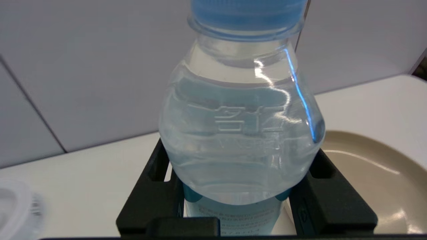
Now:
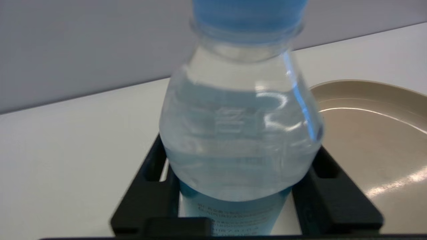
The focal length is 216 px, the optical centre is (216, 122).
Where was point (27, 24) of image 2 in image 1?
[113, 94]
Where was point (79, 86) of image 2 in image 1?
[134, 131]
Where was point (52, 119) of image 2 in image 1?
[115, 155]
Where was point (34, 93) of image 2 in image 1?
[104, 136]
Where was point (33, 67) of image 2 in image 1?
[108, 119]
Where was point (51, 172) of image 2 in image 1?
[121, 195]
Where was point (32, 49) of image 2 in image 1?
[111, 108]
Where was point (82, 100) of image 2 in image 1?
[135, 141]
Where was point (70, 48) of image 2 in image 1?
[134, 106]
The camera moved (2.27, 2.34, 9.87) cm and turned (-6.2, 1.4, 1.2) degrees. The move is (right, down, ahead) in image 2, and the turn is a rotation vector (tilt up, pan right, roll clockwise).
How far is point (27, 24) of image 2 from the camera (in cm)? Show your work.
Match in image 1: (113, 94)
Lens distortion: small
Without the rotation = (113, 94) rotated by (6.2, -1.4, -1.2) degrees = (103, 72)
Shift in x = 103 − 27 = 76 px
Pixels from centre = 103 − 216 = -113 px
Depth = (focal length × move right − pixels from centre × move ahead) / shift = (216 × 2.27 − (-113) × 9.87) / 76 = (490.32 − (-1115.31)) / 76 = 1605.63 / 76 = 21.1 cm
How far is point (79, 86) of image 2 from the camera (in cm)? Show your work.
Match in image 1: (134, 131)
Lens distortion: small
Without the rotation = (134, 131) rotated by (6.2, -1.4, -1.2) degrees = (128, 109)
Shift in x = 128 − 79 = 49 px
Pixels from centre = 128 − 216 = -88 px
Depth = (focal length × move right − pixels from centre × move ahead) / shift = (216 × 2.27 − (-88) × 9.87) / 49 = (490.32 − (-868.56)) / 49 = 1358.88 / 49 = 27.7 cm
